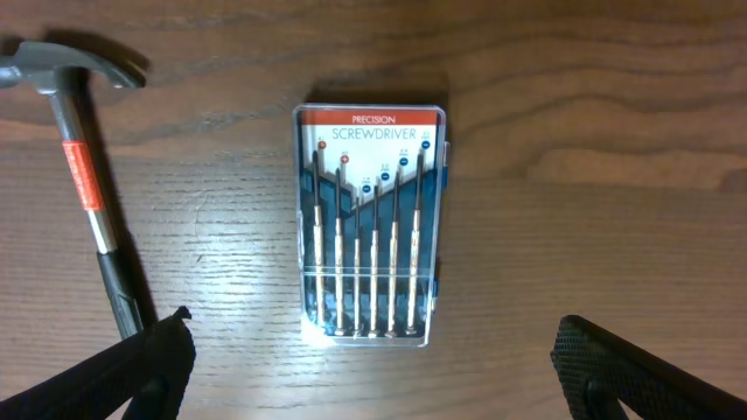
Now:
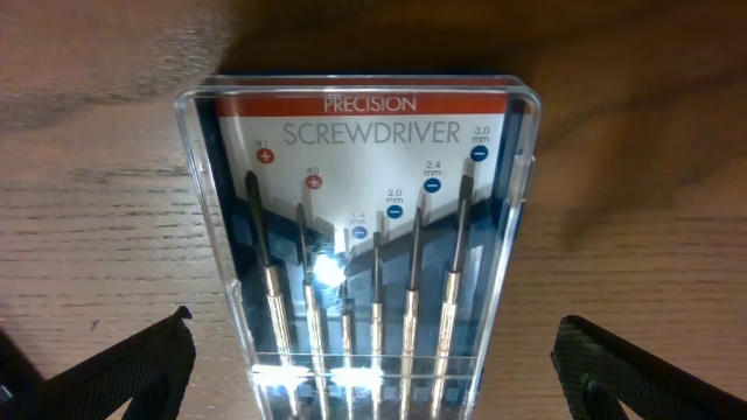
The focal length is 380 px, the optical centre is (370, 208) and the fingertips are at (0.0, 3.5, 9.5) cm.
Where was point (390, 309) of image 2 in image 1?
[382, 235]
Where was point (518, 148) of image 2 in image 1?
[442, 139]
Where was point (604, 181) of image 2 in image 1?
[488, 163]
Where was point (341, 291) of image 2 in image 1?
[356, 223]
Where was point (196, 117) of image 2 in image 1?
[295, 122]
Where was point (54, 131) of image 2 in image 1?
[216, 132]
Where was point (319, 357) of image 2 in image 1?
[339, 269]
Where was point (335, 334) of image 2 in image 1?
[350, 252]
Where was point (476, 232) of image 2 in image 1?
[426, 188]
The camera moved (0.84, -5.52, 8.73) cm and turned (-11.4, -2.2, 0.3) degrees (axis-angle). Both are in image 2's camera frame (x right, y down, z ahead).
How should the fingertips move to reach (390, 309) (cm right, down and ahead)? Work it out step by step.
In image 1: (382, 235)
Lens distortion: small
Without the rotation = (382, 235) rotated by (11.4, 2.2, -0.3) degrees = (397, 159)
Shift in y = 159 − 309 = -150 px
Pixels from centre = 159 − 208 = -49 px
Depth = (focal length × move down − pixels from centre × move ahead) / shift = (380 × (-5.52) − (-49) × 8.73) / (-150) = (-2097.6 − (-427.77)) / (-150) = -1669.83 / (-150) = 11.1 cm
Right of the camera = (x − centre x) × depth / focal length = (390 − 370) × 11.1 / 380 = 0.6 cm
Down from the camera = (y − centre y) × depth / focal length = (309 − 208) × 11.1 / 380 = 3.0 cm
From the fingertips = (right, down, depth) − fingertips = (0.6, 3.0, 11.1) − (0.0, 3.5, 9.5) = (0.6, -0.5, 1.6) cm
Would the fingertips close on that exact spot? no
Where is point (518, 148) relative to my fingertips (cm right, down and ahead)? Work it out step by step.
In image 1: (442, 139)
Lens distortion: small
Without the rotation = (442, 139) rotated by (11.4, 2.2, -0.3) degrees = (461, 55)
Shift in y = 55 − 148 = -93 px
Pixels from centre = 55 − 208 = -153 px
Depth = (focal length × move down − pixels from centre × move ahead) / shift = (380 × (-5.52) − (-153) × 8.73) / (-93) = (-2097.6 − (-1335.69)) / (-93) = -761.91 / (-93) = 8.2 cm
Right of the camera = (x − centre x) × depth / focal length = (518 − 370) × 8.2 / 380 = 3.2 cm
Down from the camera = (y − centre y) × depth / focal length = (148 − 208) × 8.2 / 380 = -1.3 cm
From the fingertips = (right, down, depth) − fingertips = (3.2, -1.3, 8.2) − (0.0, 3.5, 9.5) = (3.2, -4.8, -1.3) cm
Would the fingertips close on that exact spot? no
